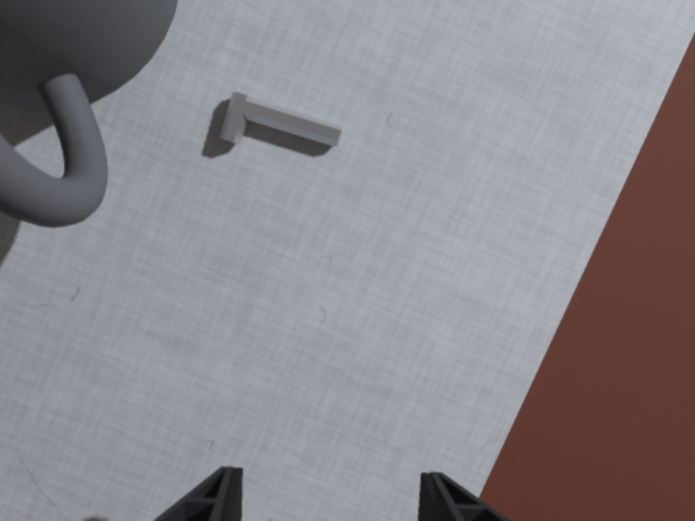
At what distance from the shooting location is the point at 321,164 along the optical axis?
0.562 feet

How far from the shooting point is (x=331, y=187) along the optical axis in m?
0.172

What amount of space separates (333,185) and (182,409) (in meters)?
0.083

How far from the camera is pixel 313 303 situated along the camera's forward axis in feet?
0.574

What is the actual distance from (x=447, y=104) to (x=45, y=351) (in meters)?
0.142

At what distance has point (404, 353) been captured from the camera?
0.587 feet

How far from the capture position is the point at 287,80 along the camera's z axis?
0.168 m

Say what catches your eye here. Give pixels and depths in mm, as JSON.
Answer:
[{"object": "hex key", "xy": [276, 119], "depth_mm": 164}]

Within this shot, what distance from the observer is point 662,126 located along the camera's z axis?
0.180 m

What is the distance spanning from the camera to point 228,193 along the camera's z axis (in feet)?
0.558

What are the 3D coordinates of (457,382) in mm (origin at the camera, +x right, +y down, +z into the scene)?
(34, 38, 181)

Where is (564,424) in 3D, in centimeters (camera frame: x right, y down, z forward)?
(6.8, 5.2, 18.6)

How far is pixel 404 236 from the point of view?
0.175 metres
